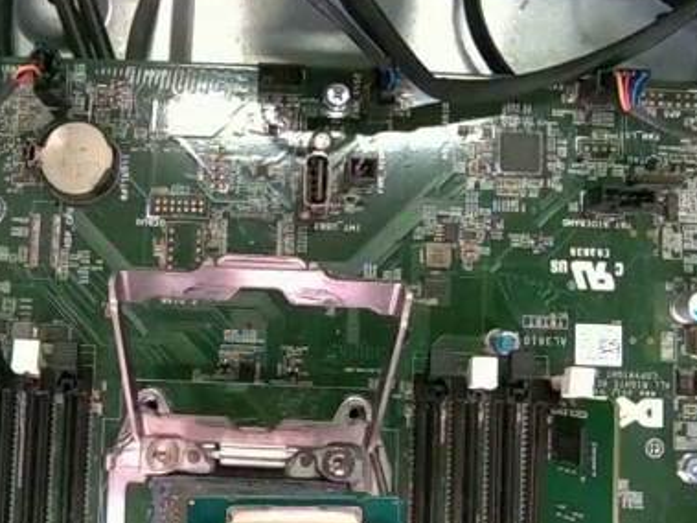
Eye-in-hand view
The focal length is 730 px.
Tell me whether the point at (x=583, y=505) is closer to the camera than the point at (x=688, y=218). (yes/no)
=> yes
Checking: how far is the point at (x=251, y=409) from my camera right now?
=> 0.194 meters
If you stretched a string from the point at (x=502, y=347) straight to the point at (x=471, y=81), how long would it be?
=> 0.071 meters
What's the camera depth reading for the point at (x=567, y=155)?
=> 0.216 meters
